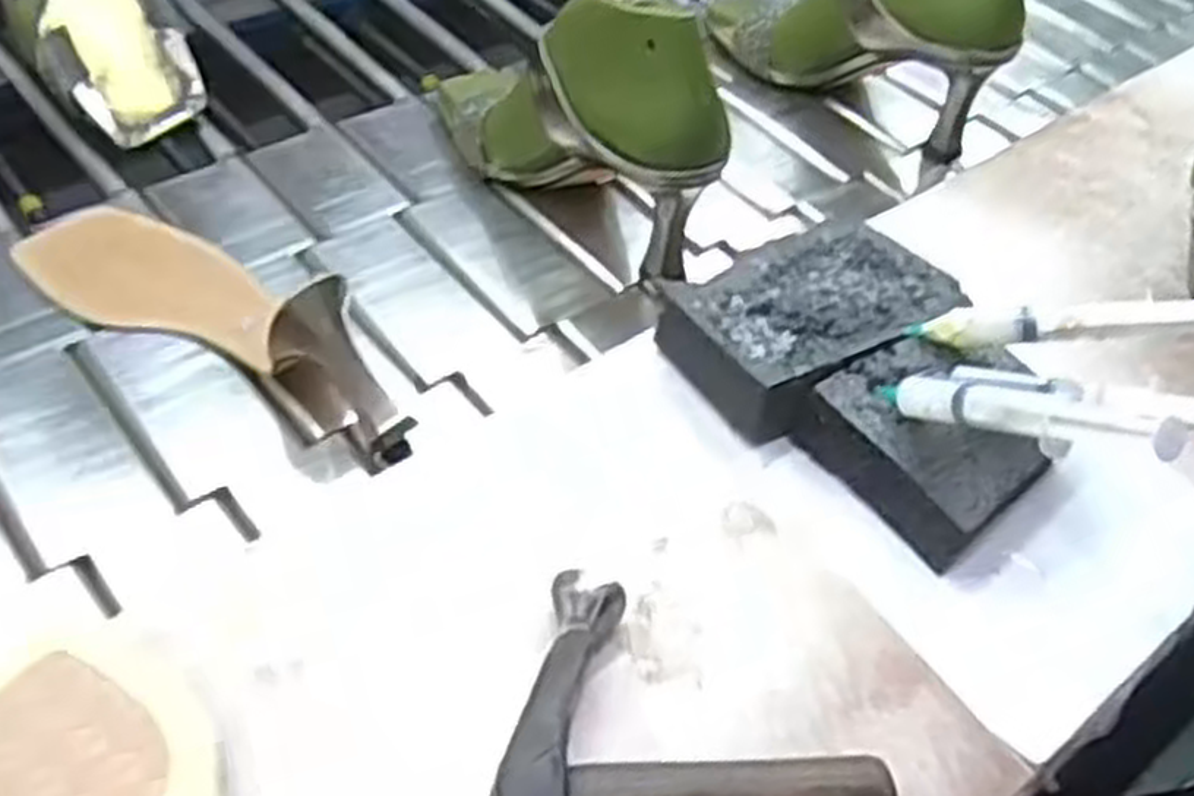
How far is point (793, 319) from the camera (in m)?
0.526
